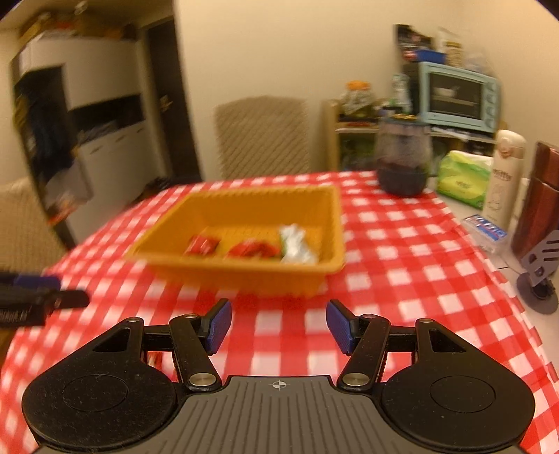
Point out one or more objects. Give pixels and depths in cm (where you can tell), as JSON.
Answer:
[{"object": "green-and-white packet", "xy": [295, 244], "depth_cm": 36.0}, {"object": "phone stand", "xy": [537, 276]}, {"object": "orange tray", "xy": [244, 270], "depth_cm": 28.3}]

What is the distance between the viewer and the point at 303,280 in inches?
11.13

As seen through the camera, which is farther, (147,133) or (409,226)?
(147,133)

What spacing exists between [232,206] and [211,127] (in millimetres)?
1114

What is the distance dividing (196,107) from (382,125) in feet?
3.875

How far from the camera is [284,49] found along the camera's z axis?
109.5cm

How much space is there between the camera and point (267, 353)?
0.248 m

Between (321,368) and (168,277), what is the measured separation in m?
0.229

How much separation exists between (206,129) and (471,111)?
142.8 cm

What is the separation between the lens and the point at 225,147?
116.5 centimetres

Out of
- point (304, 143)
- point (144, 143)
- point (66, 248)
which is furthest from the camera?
point (144, 143)

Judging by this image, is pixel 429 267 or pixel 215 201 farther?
pixel 215 201

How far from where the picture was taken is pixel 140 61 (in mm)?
2256

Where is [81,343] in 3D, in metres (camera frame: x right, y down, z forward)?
(-0.268, 0.139, 0.260)

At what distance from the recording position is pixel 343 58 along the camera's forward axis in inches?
42.90

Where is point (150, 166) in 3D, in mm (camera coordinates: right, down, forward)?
(-1580, -923, 2841)

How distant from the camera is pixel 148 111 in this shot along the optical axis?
8.560ft

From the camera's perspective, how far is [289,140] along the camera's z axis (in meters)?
1.154
